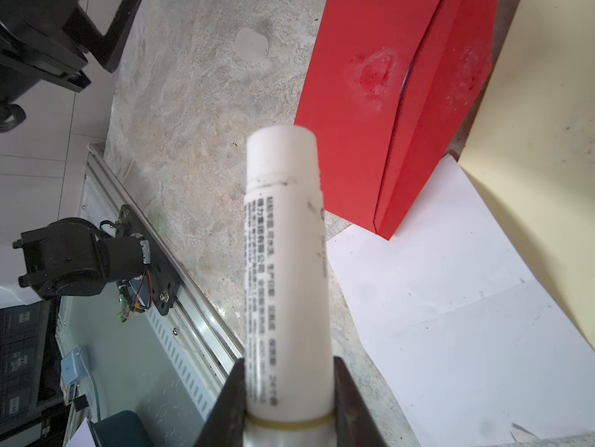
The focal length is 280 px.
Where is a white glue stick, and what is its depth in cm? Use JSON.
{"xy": [289, 355], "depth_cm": 7.1}
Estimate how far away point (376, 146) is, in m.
0.228
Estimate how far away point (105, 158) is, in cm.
57.8
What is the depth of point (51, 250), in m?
0.345
